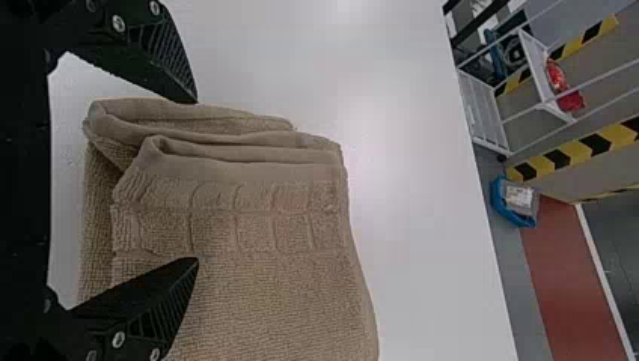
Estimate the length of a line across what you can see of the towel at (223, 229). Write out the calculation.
Physical size ~ 19.8 cm
Endpoints: (85, 229), (350, 229)
Size in the image = 350 - 85 = 265 px
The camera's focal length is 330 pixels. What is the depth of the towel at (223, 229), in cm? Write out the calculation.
Depth = focal length * physical size / size in the image = 330 * 19.8 / 265 = 24.7 cm
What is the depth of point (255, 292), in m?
0.241
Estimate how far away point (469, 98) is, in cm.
210.1
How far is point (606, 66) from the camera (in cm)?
177.9
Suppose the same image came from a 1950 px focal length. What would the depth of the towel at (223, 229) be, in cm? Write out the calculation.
Depth = focal length * physical size / size in the image = 1950 * 19.8 / 265 = 145.7 cm
